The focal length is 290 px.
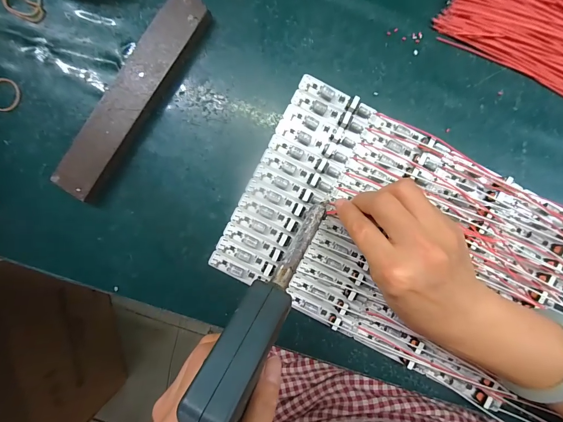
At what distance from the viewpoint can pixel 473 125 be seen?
26.5cm

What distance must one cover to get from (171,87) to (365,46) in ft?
0.581

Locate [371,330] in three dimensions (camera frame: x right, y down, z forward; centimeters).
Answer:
(8.3, 11.0, 26.4)

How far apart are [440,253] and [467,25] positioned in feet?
0.707

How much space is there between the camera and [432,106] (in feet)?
0.877

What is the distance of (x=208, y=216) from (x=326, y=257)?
0.113m

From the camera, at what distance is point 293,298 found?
0.265 m

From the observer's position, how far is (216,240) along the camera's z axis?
10.49 inches

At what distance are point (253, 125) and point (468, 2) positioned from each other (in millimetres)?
213

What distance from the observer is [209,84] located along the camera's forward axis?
0.882ft

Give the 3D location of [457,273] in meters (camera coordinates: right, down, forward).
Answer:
(0.116, 0.042, 0.190)

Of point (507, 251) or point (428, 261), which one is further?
point (507, 251)

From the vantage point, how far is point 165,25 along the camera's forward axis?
25.4 centimetres

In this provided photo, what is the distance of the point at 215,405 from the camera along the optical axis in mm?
139

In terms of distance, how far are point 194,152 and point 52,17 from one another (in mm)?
172

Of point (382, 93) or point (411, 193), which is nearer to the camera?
point (411, 193)

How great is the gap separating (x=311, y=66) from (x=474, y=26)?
146 millimetres

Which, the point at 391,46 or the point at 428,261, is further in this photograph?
the point at 391,46

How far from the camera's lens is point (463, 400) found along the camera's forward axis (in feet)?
0.848

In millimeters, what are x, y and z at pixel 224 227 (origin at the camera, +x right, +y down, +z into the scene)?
(-52, 15, 268)

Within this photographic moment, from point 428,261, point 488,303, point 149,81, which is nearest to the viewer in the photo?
point 428,261

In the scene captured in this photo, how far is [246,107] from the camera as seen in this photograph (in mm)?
268

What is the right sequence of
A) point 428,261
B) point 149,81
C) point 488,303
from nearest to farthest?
point 428,261
point 488,303
point 149,81
